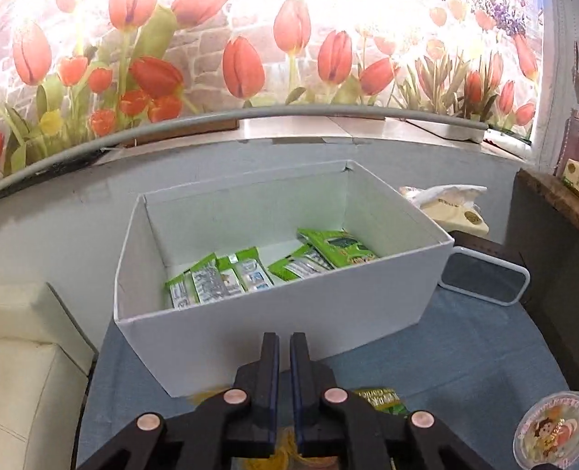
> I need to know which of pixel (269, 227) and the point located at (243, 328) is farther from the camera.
pixel (269, 227)
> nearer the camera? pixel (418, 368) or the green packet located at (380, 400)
green packet located at (380, 400)
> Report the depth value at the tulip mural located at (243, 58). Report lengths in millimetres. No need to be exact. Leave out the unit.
352
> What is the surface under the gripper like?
A flat, dark blue-grey surface.
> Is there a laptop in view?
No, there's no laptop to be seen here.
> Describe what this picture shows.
A robot's dark gripper points towards an open white box holding several green packets, with a picture of red tulips behind it.
